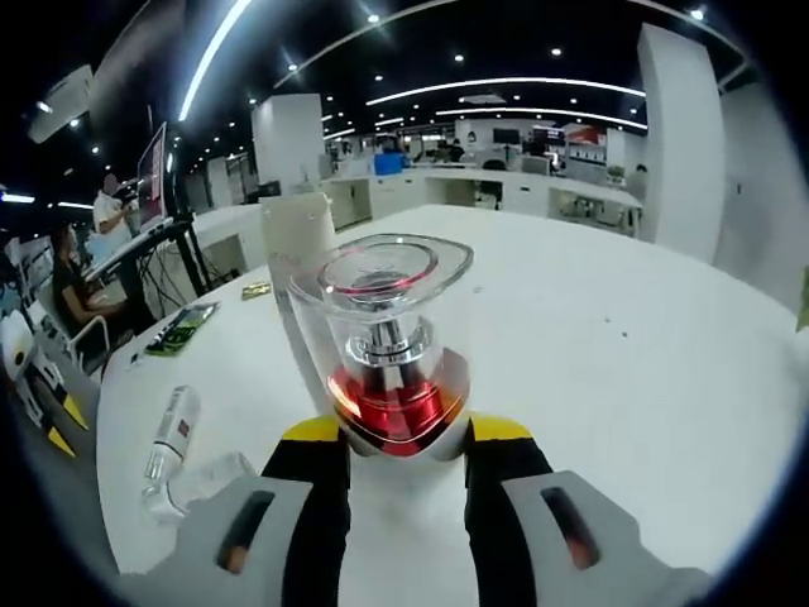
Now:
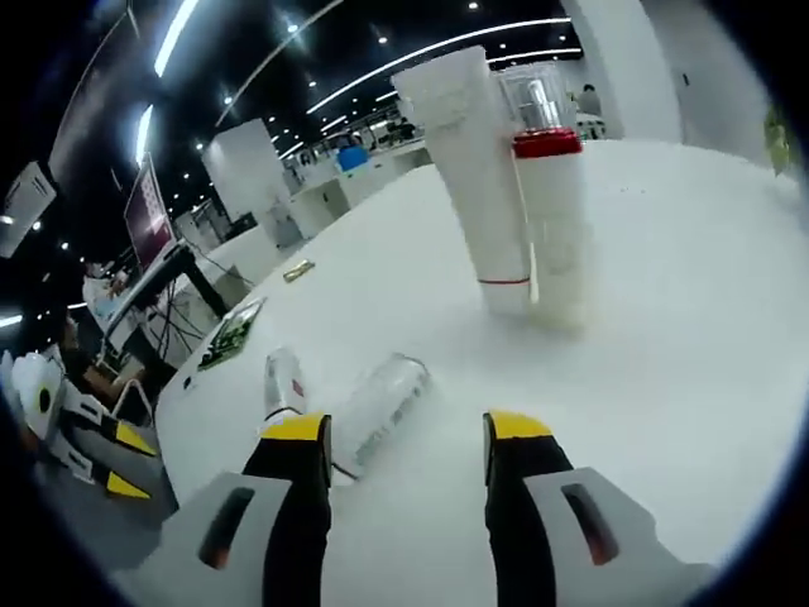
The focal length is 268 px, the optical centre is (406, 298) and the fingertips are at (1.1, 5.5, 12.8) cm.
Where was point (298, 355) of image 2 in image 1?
[205, 393]
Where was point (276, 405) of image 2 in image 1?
[162, 437]
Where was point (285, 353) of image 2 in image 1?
[190, 390]
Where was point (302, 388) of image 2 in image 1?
[189, 429]
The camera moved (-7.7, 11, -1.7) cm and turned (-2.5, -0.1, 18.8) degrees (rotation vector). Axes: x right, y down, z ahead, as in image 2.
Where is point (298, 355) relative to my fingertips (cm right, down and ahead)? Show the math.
In image 1: (205, 393)
Lens distortion: too large to triangulate
Depth: about 25.5 cm
Right of the camera: about -11.0 cm
Down from the camera: about 5.9 cm
Offset = (right, down, depth) - fingertips = (-11.0, 5.9, 25.5) - (1.1, 5.5, 12.8) = (-12.1, 0.4, 12.7) cm
Between the fingers? no
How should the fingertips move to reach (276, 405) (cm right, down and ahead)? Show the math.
In image 1: (162, 437)
Lens distortion: too large to triangulate
Depth: about 16.6 cm
Right of the camera: about -9.4 cm
Down from the camera: about 7.7 cm
Offset = (right, down, depth) - fingertips = (-9.4, 7.7, 16.6) - (1.1, 5.5, 12.8) = (-10.5, 2.2, 3.8) cm
Between the fingers? no
